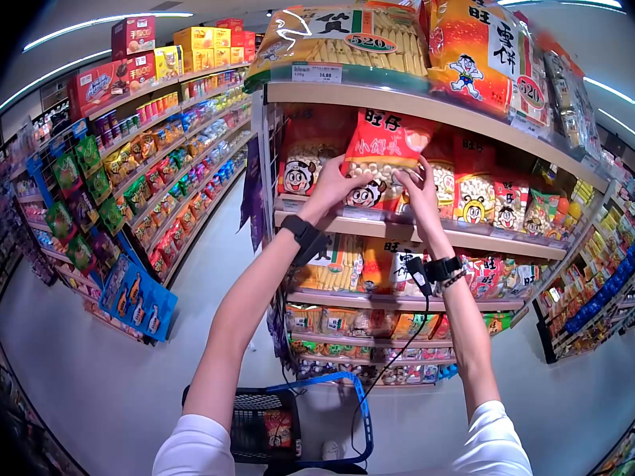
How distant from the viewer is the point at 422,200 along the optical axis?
0.361m

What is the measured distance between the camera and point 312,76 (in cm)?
33.0

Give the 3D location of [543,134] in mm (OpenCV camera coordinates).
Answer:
(452, -220, 300)

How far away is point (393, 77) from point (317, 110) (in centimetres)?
20.4

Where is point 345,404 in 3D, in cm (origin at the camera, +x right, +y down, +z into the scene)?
(15.4, 101.0, 123.2)

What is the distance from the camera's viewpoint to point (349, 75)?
1.126ft

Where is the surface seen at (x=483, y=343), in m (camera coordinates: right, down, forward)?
(0.258, 0.166, 0.291)

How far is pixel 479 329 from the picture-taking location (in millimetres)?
303

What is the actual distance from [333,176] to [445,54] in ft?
1.008

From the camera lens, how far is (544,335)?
130.5cm

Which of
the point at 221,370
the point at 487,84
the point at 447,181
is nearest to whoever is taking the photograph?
the point at 221,370

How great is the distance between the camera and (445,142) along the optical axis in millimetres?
468

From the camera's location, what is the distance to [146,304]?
1.340 m

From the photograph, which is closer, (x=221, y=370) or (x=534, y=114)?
(x=221, y=370)

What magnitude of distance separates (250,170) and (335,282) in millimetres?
404

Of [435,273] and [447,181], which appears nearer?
[435,273]

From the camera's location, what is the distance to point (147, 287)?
136.3 centimetres

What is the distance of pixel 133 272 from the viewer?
125.0cm

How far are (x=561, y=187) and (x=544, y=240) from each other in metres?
0.240

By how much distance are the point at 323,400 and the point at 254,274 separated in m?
1.283

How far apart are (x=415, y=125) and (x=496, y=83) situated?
190 millimetres

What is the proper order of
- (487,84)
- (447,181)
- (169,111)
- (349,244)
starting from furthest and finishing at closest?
(169,111)
(349,244)
(447,181)
(487,84)

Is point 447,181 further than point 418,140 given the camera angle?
Yes
